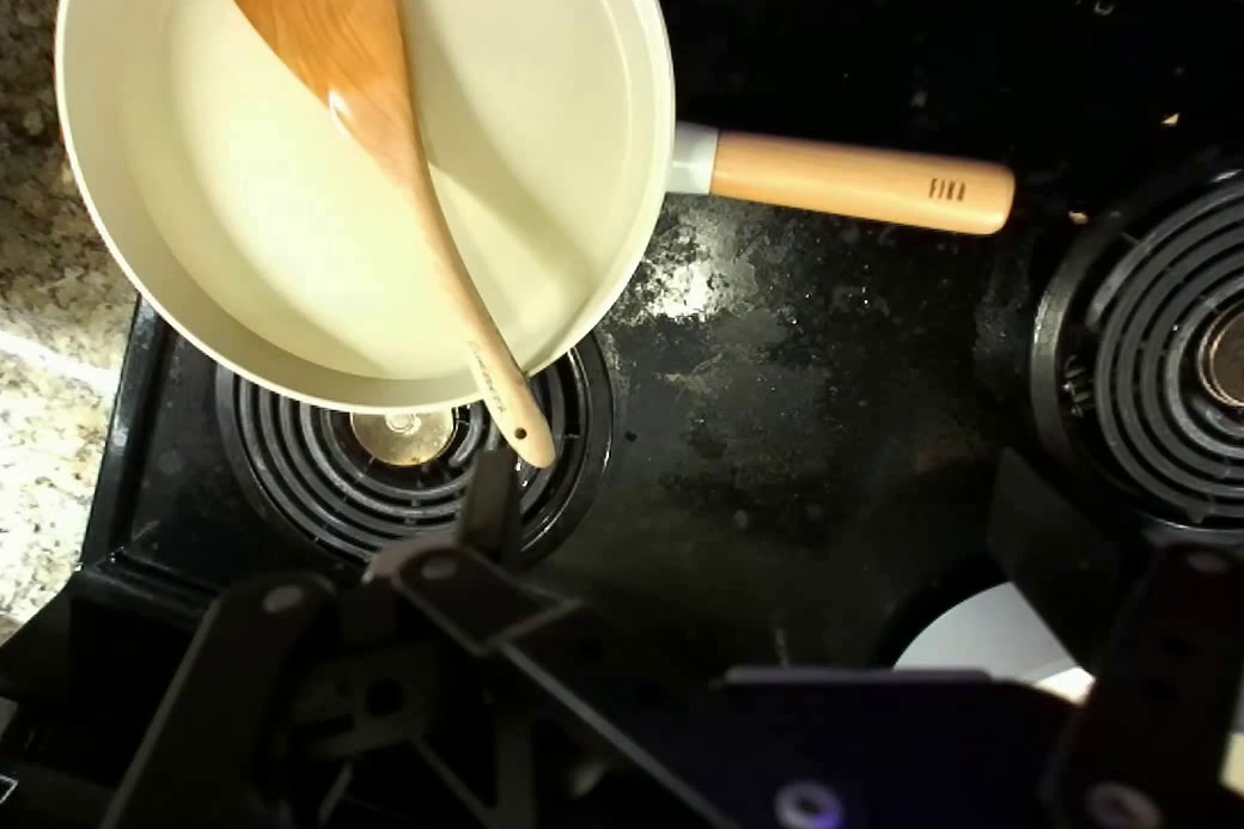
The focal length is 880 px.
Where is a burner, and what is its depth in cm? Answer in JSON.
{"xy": [1196, 348], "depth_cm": 46.4}
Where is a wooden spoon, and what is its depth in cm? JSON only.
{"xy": [324, 13], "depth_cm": 41.9}
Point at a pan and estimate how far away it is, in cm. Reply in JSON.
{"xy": [244, 211], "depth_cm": 46.5}
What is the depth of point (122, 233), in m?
0.432
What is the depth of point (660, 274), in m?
0.485
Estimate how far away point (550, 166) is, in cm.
44.6
